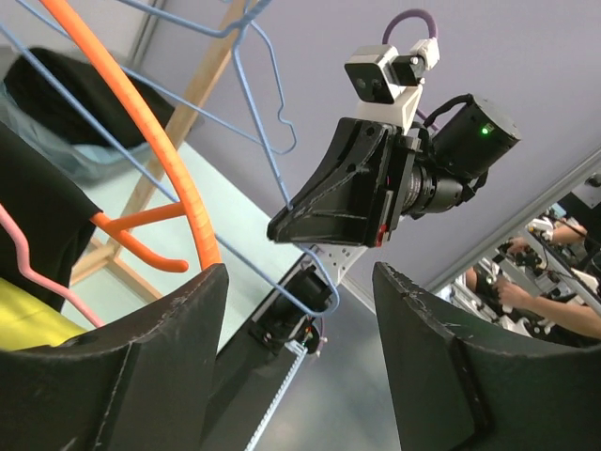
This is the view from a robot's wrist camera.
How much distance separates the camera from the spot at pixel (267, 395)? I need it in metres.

about 0.622 metres

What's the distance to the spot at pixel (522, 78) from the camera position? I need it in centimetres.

about 72.9 centimetres

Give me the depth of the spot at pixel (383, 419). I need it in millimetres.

about 749 millimetres

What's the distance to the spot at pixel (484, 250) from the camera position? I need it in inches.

about 34.0 inches

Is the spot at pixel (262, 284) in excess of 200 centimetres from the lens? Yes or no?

no

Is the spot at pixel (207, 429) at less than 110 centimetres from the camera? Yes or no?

yes

